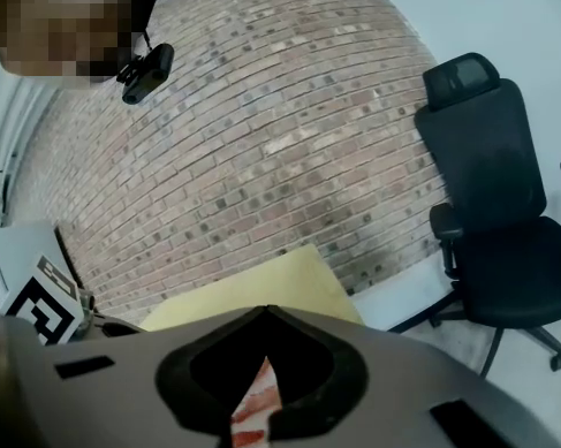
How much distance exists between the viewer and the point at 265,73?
1.899 ft

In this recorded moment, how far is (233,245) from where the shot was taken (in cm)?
72.2

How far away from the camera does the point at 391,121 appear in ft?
2.015

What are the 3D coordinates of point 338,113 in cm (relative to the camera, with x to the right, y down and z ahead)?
(23.6, -44.0, 61.4)

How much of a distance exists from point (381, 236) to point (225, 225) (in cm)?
67.7

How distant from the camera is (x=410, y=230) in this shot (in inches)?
27.68

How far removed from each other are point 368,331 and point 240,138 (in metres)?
0.714

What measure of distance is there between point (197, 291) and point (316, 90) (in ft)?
2.905

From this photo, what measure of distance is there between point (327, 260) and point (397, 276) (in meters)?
0.368

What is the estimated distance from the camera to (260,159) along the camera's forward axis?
0.653 metres

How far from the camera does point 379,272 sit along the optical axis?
0.743 metres

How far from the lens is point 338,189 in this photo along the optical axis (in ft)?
2.210

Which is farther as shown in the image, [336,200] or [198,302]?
[336,200]

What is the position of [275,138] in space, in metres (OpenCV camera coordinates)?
(-0.015, -0.333, 0.637)

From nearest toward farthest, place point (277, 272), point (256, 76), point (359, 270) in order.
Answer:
point (277, 272)
point (256, 76)
point (359, 270)

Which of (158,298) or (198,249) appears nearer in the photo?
(198,249)

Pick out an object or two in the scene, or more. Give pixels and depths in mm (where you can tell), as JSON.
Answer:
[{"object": "curved red-brown brick wall", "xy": [274, 104], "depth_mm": 608}, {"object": "shrimp", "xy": [255, 418]}, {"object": "black mesh-backed office chair", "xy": [506, 207]}]

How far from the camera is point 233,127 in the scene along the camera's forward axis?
626 millimetres
